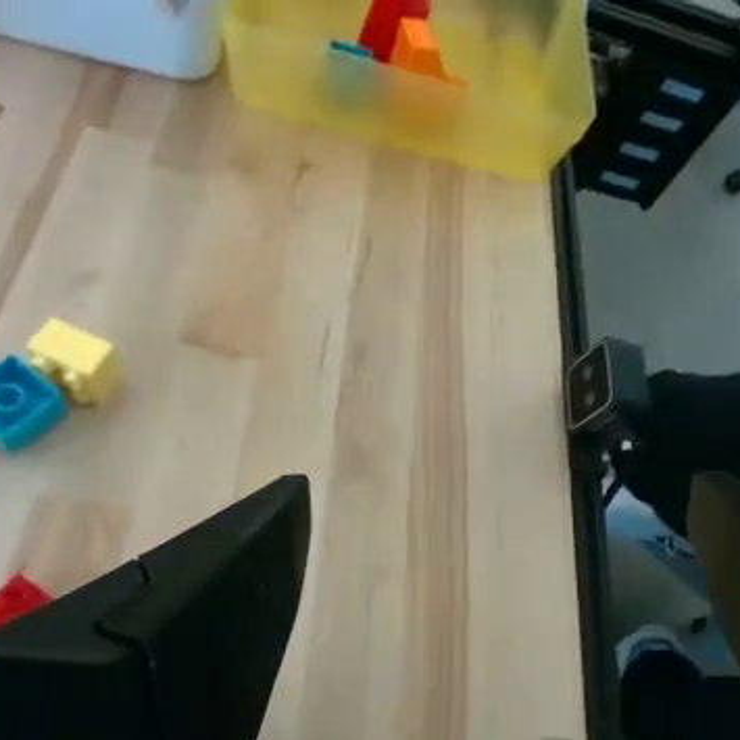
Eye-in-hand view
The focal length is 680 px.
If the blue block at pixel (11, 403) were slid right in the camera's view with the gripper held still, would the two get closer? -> Yes
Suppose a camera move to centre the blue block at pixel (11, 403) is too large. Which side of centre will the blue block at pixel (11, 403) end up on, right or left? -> Right
